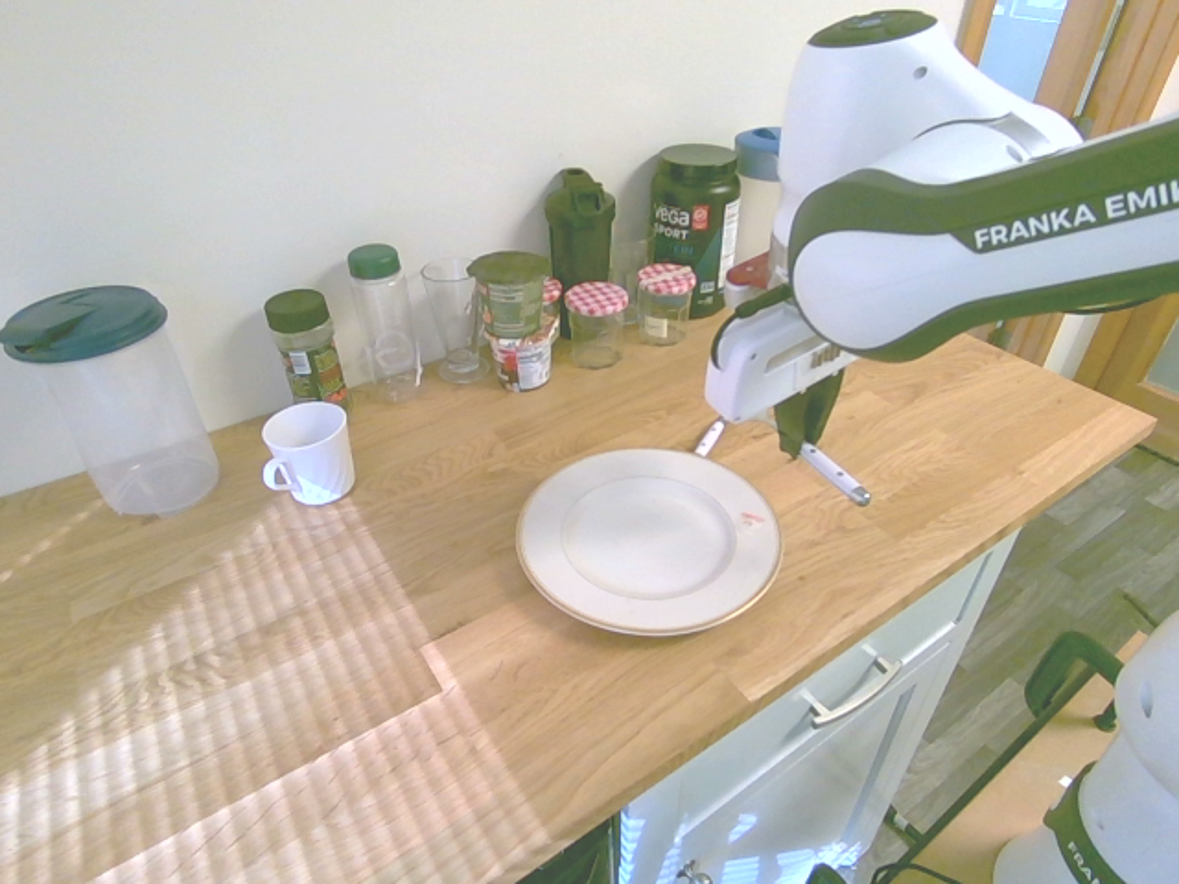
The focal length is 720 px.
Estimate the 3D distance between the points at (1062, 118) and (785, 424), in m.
0.299
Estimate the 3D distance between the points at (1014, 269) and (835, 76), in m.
0.160
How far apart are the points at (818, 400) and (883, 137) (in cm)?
24.3
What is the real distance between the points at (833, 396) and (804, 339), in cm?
10.2
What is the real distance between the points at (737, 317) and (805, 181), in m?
0.096
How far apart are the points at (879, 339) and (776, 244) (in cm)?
15.3
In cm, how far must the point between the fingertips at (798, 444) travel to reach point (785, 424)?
4.0
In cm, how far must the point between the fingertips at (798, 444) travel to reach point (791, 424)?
4.7
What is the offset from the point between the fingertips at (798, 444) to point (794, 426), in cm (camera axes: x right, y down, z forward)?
-1.6, -1.6, -4.4
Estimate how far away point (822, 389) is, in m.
0.596
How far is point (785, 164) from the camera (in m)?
0.453
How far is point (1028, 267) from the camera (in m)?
0.310
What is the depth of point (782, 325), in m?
0.507
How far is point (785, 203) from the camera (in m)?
0.473
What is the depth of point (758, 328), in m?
0.507
